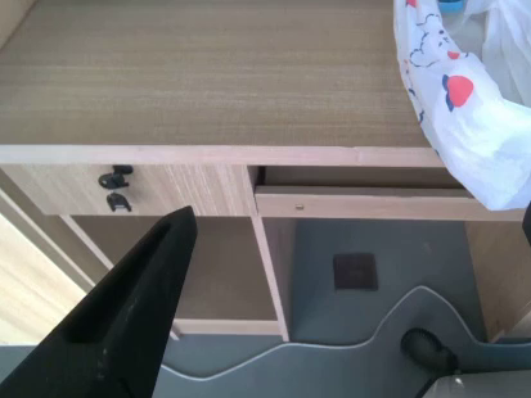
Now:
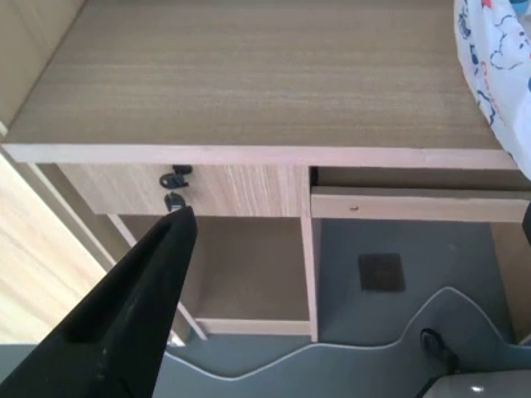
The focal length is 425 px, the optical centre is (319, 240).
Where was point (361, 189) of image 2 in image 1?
[305, 188]
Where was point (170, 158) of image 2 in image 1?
[108, 158]
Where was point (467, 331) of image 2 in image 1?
[438, 330]
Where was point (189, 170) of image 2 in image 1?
[130, 170]
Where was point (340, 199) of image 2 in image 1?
[284, 198]
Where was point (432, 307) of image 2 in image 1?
[404, 306]
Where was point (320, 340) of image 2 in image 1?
[292, 340]
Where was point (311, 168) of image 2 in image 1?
[252, 168]
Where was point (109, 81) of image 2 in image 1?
[51, 82]
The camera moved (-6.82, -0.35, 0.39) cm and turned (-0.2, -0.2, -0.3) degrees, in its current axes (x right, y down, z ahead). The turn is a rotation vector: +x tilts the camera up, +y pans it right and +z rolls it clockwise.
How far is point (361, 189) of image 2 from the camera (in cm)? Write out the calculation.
Match in image 1: (305, 188)
Lens distortion: small
With the camera's turn undone = (305, 188) rotated by (0.2, 0.2, 0.3) degrees = (307, 186)
Parallax in x = 307 − 361 = -54 px
Pixels from centre = 307 − 319 = -12 px
Depth = (focal length × move right − pixels from centre × move ahead) / parallax = (425 × (-6.82) − (-12) × 0.39) / (-54) = (-2898.5 − (-4.68)) / (-54) = -2893.82 / (-54) = 53.6 cm
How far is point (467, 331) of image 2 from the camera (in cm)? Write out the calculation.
Match in image 1: (438, 330)
Lens distortion: small
With the camera's turn undone = (438, 330) rotated by (0.2, 0.2, 0.3) degrees = (439, 329)
Parallax in x = 439 − 467 = -28 px
Pixels from centre = 439 − 319 = 120 px
Depth = (focal length × move right − pixels from centre × move ahead) / parallax = (425 × (-6.82) − 120 × 0.39) / (-28) = (-2898.5 − 46.8) / (-28) = -2945.3 / (-28) = 105.2 cm
